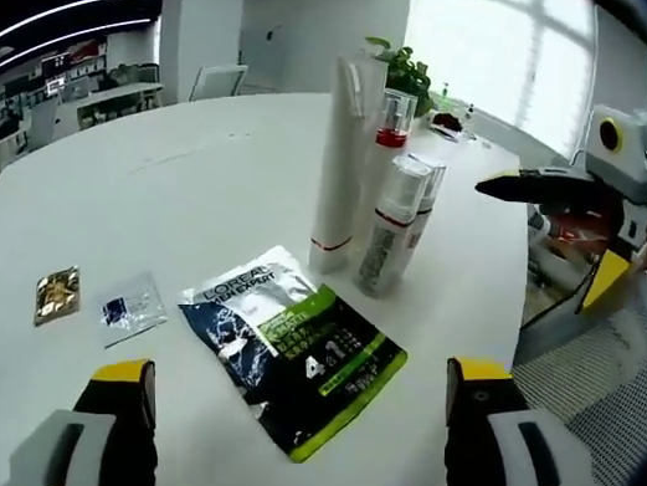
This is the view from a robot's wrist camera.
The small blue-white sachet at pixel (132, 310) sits 0.175 m from the camera.
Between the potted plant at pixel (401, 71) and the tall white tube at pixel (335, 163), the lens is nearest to the tall white tube.
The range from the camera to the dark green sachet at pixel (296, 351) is 0.179 m.
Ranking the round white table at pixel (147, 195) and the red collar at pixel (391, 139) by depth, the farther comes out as the round white table.
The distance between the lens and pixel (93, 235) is 0.228 m.
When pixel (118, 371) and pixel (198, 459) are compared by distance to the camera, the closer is pixel (118, 371).
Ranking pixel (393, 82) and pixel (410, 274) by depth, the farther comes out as pixel (393, 82).
